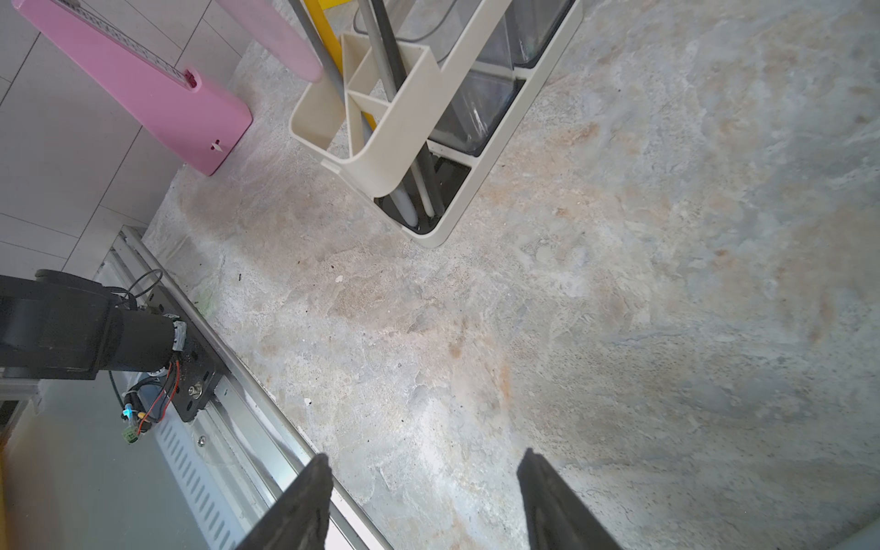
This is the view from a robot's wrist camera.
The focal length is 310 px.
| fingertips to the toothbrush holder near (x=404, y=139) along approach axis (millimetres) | 136 |
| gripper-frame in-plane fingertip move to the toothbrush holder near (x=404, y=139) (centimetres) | left 1.4 / up 8.2 |
